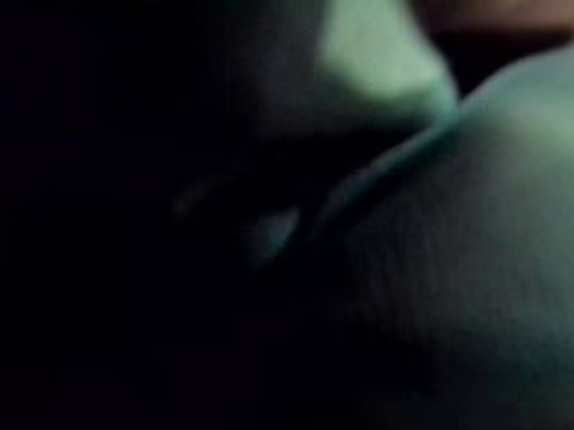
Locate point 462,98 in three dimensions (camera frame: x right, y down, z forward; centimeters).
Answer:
(5.5, -4.1, 9.0)

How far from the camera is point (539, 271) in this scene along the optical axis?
0.05m

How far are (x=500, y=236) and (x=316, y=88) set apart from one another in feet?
0.17

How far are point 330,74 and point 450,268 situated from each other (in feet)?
0.17

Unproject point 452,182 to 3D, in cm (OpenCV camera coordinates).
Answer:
(3.4, -0.9, 5.8)

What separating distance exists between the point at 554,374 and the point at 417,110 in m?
0.06

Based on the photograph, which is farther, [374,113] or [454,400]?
[374,113]

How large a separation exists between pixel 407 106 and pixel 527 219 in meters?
0.04

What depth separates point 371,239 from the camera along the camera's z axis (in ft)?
0.20

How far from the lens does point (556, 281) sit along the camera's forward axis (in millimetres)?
57

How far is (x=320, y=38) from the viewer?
64 millimetres

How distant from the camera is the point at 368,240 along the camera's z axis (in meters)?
0.06

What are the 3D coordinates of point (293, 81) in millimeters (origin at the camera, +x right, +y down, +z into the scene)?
(0, -35, 67)

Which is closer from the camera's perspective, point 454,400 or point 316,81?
point 454,400

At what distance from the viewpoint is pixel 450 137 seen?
0.06 metres

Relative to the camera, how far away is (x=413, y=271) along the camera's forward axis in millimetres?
54

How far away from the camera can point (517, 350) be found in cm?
5.3

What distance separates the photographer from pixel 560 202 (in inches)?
2.41

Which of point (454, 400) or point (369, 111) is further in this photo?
point (369, 111)
